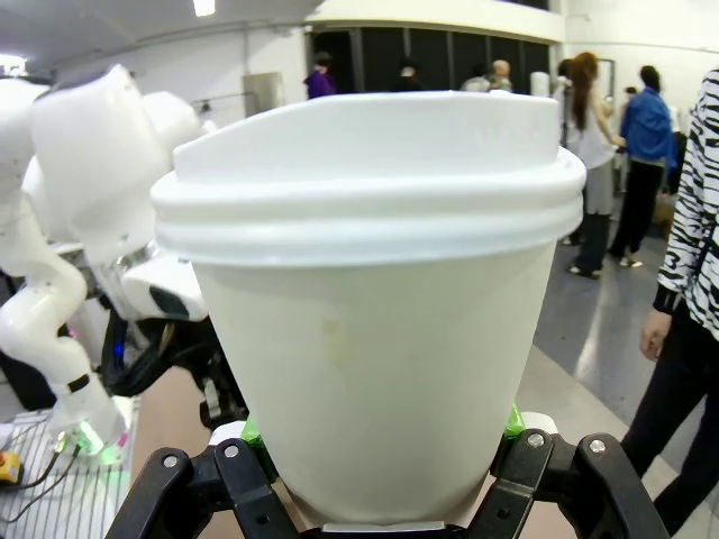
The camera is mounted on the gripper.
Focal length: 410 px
Can you tell how far point (579,464) is from the camera?
A) 3 inches
B) 1 inch
A
Can you tell how far point (90,428) is from the camera?
A) 28 inches
B) 6 inches
C) 13 inches
A
Can you tell how far point (88,416) is from the camera?
A) 27 inches
B) 17 inches
C) 10 inches
A
Can you tell how far point (116,91) is from the camera?
A) 8 inches
B) 5 inches
C) 20 inches
D) 13 inches
A
Can you tell how far point (578,347) is from the camera?
A) 390 inches
B) 140 inches
C) 234 inches
D) 84 inches
D
Can you tell how far point (562,372) is from the camera?
A) 77 inches
B) 45 inches
A
Check: point (615,283) nearer than 300 inches to camera?
A) Yes
B) No
A
